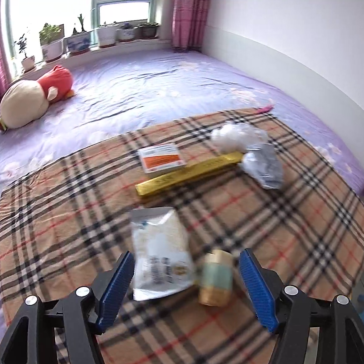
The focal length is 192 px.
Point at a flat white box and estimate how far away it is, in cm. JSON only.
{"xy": [162, 158], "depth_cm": 23.5}
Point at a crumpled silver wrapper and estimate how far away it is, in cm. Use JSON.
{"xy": [264, 167], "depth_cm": 22.1}
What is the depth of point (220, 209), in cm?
21.8
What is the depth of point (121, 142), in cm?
27.6
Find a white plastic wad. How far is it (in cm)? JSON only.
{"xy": [238, 136], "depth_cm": 25.0}
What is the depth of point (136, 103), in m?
0.813
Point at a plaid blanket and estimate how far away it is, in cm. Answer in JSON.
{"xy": [219, 201], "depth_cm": 22.4}
